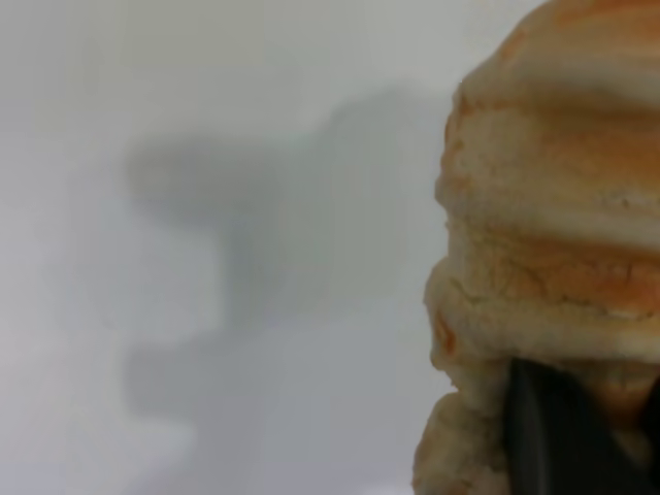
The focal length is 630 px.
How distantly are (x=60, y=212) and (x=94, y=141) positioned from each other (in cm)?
2.9

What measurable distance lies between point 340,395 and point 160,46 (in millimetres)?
148

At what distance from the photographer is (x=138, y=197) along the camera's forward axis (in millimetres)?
235

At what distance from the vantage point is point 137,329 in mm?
241

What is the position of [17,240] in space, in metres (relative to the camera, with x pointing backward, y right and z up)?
(-0.232, -0.116, 0.005)

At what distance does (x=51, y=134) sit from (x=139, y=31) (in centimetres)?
4.9

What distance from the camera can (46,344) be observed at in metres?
0.24

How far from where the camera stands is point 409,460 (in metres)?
0.26

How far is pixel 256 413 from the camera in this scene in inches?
9.81

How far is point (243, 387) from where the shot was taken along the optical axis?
248 mm

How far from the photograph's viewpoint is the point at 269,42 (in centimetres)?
23.3

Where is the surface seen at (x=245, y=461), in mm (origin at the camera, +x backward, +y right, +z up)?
(-250, -36, -81)

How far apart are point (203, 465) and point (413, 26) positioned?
187 millimetres

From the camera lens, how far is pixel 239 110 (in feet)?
0.77

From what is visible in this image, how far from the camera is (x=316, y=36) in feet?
0.77

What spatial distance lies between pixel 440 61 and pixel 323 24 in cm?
4.6

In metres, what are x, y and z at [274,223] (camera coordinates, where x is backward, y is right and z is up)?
(-0.242, -0.024, 0.012)
